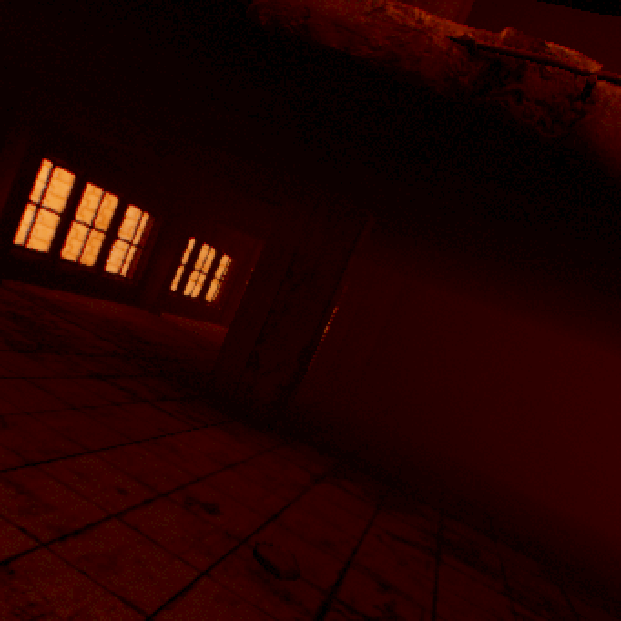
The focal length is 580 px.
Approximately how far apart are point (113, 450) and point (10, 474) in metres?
0.98

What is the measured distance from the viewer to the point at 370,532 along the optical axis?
4.42 metres

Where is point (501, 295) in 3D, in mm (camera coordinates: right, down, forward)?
(2663, -158, 8963)

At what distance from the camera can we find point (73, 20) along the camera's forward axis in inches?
173

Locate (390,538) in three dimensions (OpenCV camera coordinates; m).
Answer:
(0.60, 1.78, 4.52)

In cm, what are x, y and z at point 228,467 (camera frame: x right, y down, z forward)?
(-65, 123, 441)

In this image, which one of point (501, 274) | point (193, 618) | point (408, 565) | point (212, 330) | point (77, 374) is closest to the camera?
point (193, 618)

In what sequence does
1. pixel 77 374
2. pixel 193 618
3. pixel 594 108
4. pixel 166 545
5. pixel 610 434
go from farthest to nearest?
1. pixel 610 434
2. pixel 77 374
3. pixel 594 108
4. pixel 166 545
5. pixel 193 618

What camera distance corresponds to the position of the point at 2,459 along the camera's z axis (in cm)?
281

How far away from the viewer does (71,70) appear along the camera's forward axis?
5873 millimetres

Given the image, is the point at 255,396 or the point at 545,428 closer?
the point at 255,396

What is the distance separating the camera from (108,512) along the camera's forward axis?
2790mm

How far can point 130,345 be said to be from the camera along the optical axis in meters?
7.63

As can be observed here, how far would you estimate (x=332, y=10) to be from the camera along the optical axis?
303cm

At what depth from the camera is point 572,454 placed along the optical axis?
10.4 metres

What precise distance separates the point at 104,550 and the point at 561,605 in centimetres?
398

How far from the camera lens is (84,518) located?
8.61 feet

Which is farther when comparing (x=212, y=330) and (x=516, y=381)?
(x=212, y=330)

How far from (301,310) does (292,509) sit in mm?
2770

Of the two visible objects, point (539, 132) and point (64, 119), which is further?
point (64, 119)

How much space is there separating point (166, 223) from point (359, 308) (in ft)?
15.0

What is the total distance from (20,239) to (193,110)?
4994 centimetres

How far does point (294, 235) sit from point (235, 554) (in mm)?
4199
